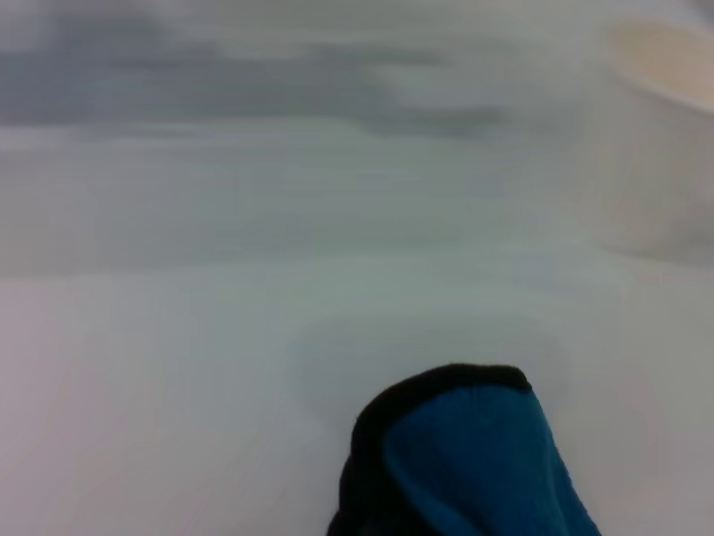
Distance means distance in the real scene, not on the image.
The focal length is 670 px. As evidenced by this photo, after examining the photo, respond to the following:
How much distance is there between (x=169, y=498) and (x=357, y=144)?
211mm

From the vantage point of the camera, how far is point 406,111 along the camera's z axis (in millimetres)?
389

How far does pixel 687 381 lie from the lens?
290 mm

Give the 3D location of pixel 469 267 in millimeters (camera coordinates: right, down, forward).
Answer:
(50, -1, 320)

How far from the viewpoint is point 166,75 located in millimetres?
377

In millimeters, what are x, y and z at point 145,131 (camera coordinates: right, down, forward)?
(-110, -70, 343)

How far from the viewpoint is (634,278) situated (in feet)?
1.089

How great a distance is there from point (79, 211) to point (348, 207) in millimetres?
123

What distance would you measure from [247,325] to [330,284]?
0.142 feet

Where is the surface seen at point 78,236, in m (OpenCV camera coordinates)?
(-0.124, -0.014, 0.294)

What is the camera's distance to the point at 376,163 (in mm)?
358

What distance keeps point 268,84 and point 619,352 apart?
9.32 inches

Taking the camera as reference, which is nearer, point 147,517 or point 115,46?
point 147,517

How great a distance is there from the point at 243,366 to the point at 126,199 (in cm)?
10.5

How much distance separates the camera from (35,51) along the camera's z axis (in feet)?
1.193

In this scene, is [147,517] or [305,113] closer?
[147,517]

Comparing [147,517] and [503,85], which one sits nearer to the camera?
[147,517]

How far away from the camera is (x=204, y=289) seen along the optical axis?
0.950ft

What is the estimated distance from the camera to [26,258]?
28.1 centimetres

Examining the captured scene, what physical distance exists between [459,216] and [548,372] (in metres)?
0.096

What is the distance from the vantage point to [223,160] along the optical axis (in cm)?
34.2
